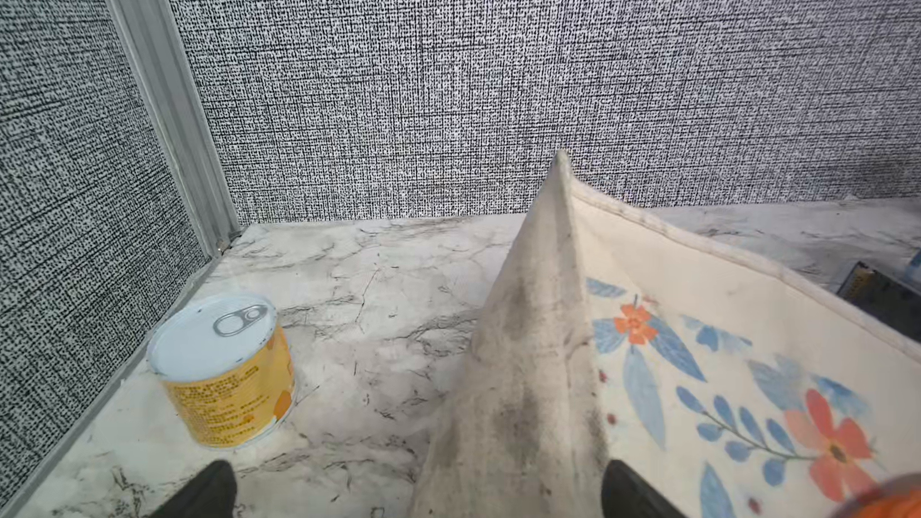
Question: What's the distance from the claw tips to the yellow can at (224, 371)? Report lengths in mm. Roughly is fine. Number only.
Answer: 147

